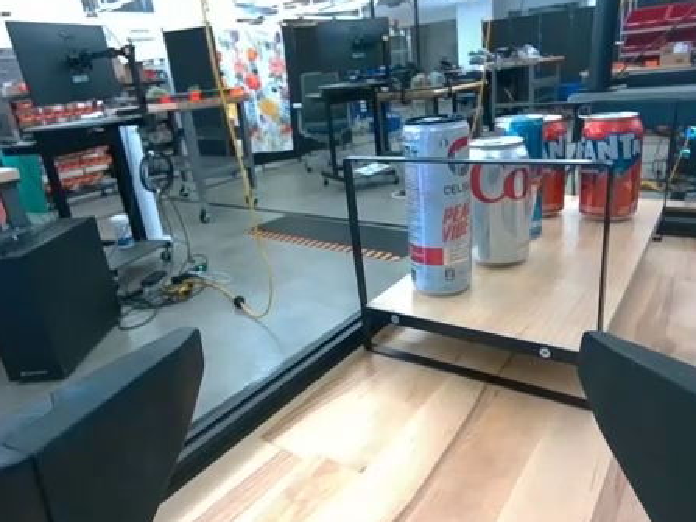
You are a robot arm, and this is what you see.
1. Range to the spot at <503, 513> in cm? Digits only.
28
2. Find how much deeper the spot at <8, 335> is than the spot at <491, 357> in this image. (Unit: cm) Digits only.
140
3. Find the depth of the spot at <564, 303>. (Unit: cm) Digits only.
42
4. The spot at <95, 421> is how far from the camera in cm? Digits only.
7
5. Tell me how far it is between the spot at <503, 513> and the spot at <78, 0>. (Unit: cm) Digits only.
479
6. camera-to-spot at <78, 0> minus camera-to-spot at <580, 388> in cm? Digits only.
355
